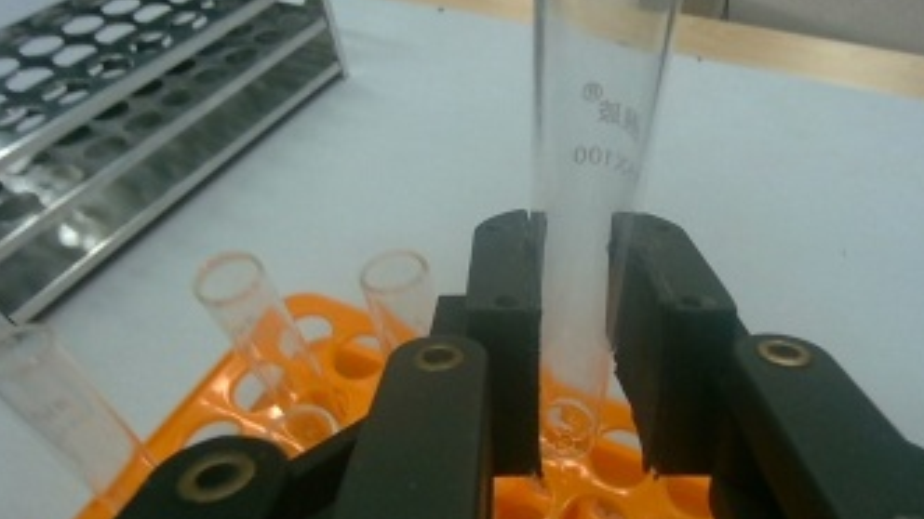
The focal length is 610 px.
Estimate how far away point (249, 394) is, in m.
0.19
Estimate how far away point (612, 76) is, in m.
0.07
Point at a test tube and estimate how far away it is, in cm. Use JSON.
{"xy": [23, 364], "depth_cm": 11.8}
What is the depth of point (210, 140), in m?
0.33
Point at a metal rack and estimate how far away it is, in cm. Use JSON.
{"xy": [118, 93], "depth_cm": 27.0}
